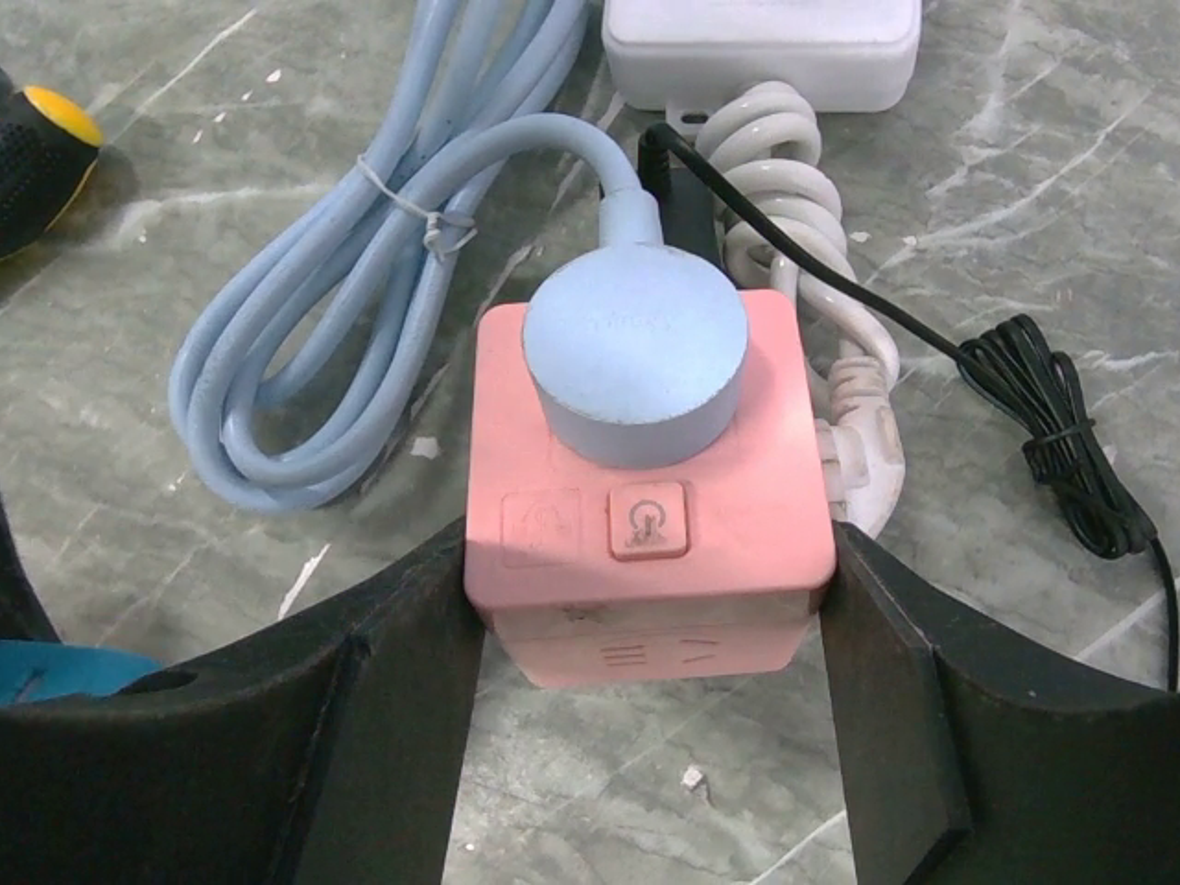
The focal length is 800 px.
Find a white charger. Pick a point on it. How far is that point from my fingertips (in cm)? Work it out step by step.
Where the fingertips would meet: at (662, 539), depth ~ 14.9 cm
White charger: at (692, 47), depth ~ 20.0 cm
Ahead = object depth - fingertip depth = 20.0 - 14.9 = 5.1 cm
Right of the fingertips ~ 0.6 cm
Down from the fingertips ~ -11.7 cm
Straight-line distance = sqrt(ahead**2 + right**2 + down**2) = sqrt(5.1**2 + 0.6**2 + (-11.7)**2) = 12.8 cm
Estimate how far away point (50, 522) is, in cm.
22.9
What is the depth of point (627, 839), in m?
0.20
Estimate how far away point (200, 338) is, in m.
0.20
